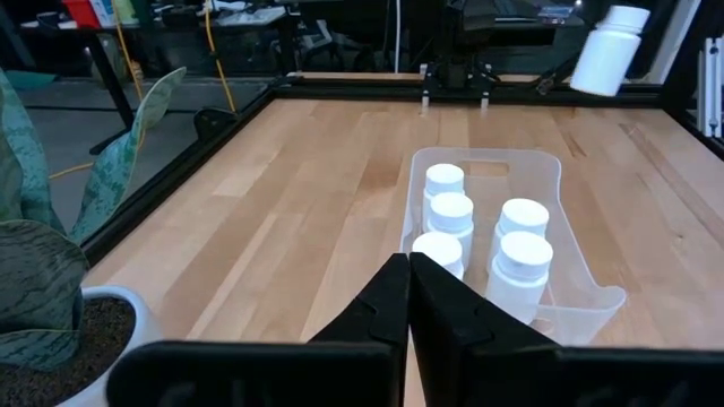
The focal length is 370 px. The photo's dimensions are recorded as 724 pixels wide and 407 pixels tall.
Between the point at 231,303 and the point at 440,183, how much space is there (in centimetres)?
22.1

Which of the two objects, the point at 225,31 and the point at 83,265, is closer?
the point at 83,265

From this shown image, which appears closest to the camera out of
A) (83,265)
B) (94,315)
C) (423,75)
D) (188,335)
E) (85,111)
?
(83,265)

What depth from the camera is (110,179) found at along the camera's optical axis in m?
0.181

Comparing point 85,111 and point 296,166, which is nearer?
point 296,166

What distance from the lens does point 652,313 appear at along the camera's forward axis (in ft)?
0.982

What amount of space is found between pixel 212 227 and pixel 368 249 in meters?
0.184

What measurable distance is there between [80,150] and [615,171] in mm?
3154

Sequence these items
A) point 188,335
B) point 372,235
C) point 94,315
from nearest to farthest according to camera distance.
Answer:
point 94,315
point 188,335
point 372,235

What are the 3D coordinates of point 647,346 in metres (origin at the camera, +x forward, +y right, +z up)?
(0.277, 0.217, -0.107)

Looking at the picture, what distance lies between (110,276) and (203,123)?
1.068 feet

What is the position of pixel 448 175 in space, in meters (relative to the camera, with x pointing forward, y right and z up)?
(0.345, 0.079, 0.030)

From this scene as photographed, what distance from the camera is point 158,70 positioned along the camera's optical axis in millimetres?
3216

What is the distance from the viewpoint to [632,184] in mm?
450

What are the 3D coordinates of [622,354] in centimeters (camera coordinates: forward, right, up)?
(3.4, 2.5, -1.4)

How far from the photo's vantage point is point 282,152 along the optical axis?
56.6 centimetres

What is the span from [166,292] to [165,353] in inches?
14.14

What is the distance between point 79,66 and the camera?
341.8 centimetres

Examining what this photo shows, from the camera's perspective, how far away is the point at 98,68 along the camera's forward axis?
7.816ft

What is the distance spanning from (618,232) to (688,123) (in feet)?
1.116

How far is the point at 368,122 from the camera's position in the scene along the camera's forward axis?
0.639m

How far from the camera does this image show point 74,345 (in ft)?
0.687
